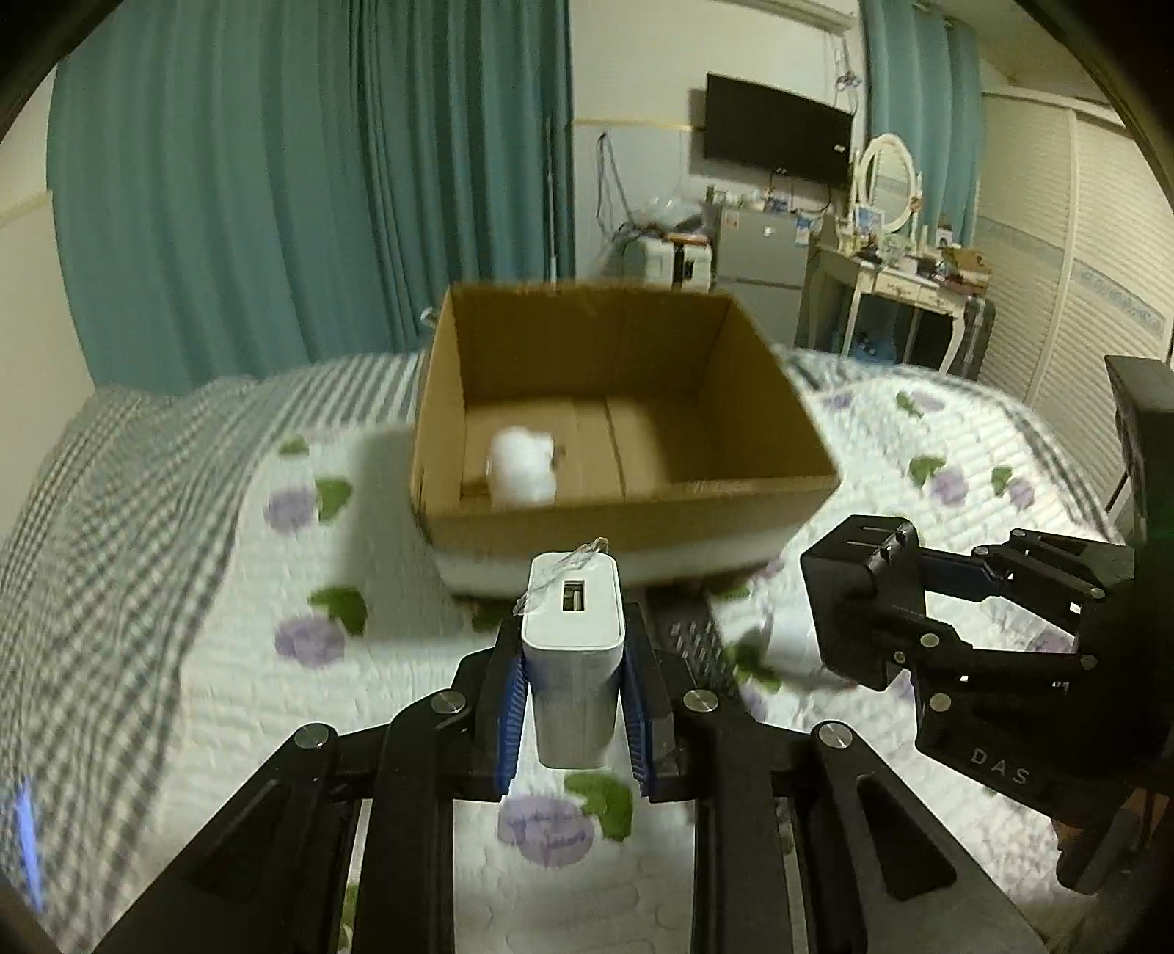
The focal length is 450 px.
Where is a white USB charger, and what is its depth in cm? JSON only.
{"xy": [573, 646], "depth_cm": 9.4}
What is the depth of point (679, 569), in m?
0.252
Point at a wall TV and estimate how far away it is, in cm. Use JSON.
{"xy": [778, 147], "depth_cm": 136.9}
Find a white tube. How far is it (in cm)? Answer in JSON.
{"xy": [789, 639], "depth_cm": 23.3}
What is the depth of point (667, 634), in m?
0.255
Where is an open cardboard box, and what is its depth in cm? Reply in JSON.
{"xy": [624, 412], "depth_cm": 37.7}
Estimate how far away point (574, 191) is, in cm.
164.9
